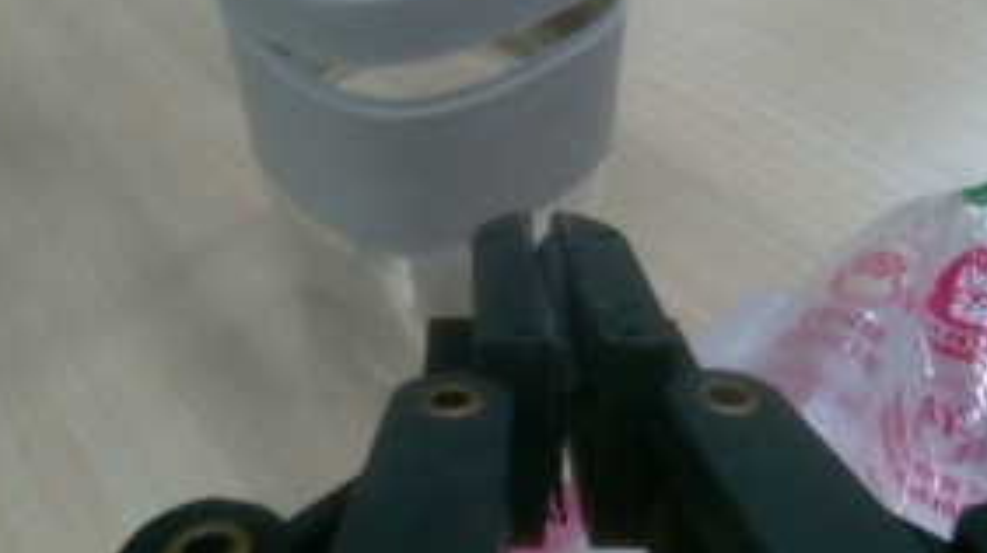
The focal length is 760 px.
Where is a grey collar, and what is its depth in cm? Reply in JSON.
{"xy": [432, 134], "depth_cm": 13.1}
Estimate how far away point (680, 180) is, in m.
0.267
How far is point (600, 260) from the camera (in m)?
0.092
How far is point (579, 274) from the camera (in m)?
0.088
